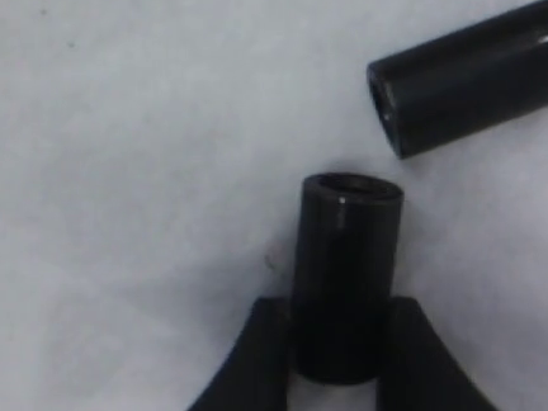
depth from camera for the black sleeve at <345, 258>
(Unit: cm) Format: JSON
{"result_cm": 10.3}
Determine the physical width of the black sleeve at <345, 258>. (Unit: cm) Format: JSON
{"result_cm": 1.7}
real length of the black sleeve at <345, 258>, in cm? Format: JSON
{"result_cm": 3.7}
